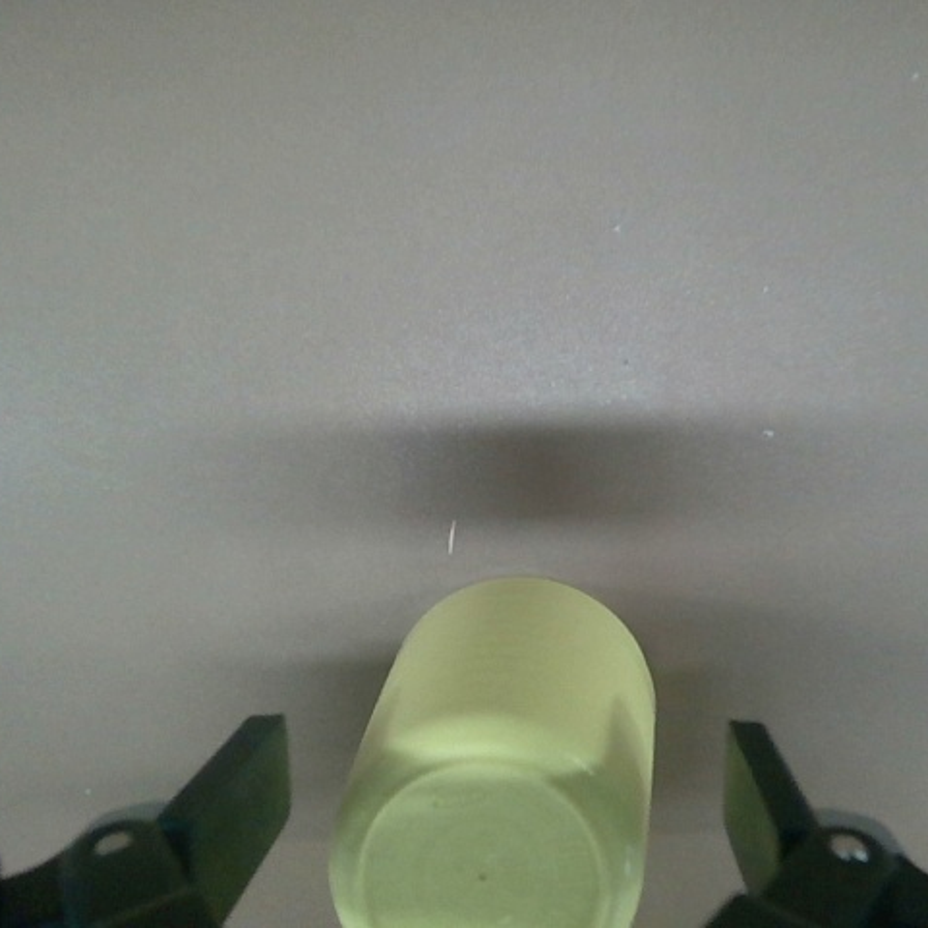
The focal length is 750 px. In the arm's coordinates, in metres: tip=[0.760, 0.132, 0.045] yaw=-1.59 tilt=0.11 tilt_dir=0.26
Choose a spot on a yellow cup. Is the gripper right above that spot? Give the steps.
Yellow cup: at (501, 766)
Where the gripper would land: (514, 739)
Gap right in the image ~ 0.002 m
Gap up in the image ~ 0.009 m (measured in the arm's xy plane; from this camera angle, the point appears below the landing spot)
Image right, in the arm's axes = (cos(yaw), sin(yaw)) = (cos(-1.59), sin(-1.59)) = (-0.019, -1.000)
Image up, in the arm's axes = (-sin(yaw), cos(yaw)) = (1.000, -0.019)
Move = gap right * image right + gap up * image up = 0.002 * (-0.019, -1.000) + 0.009 * (1.000, -0.019) = (0.009, -0.002) m
Goal = tip + move = (0.760, 0.132) + (0.009, -0.002) = (0.769, 0.130) m
Length of the move = sqrt(0.009**2 + (-0.002)**2) = 0.009 m
Lined up (within 0.02 m)? 0.009 < 0.02, so yes
